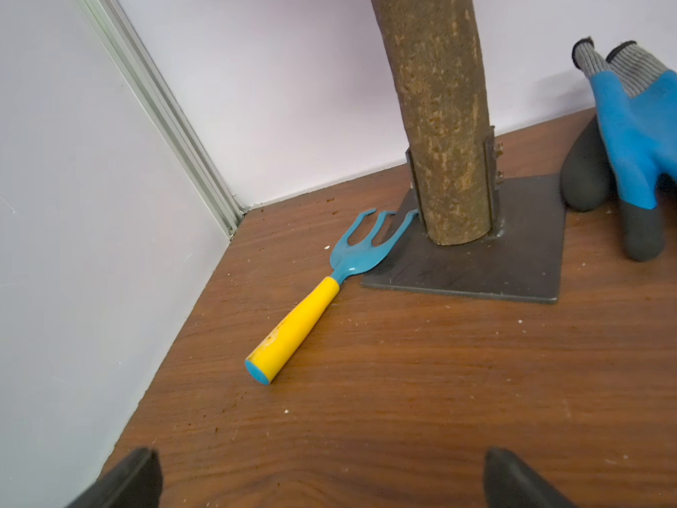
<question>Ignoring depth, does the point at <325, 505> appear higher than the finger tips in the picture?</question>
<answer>no</answer>
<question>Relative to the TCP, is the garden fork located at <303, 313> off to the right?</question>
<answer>no</answer>
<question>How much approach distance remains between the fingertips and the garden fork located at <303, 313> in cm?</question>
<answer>around 17.5 cm</answer>
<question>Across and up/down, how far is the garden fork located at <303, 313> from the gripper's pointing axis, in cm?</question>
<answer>left 1.1 cm, down 7.6 cm</answer>
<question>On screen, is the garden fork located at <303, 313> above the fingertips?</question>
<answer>yes</answer>
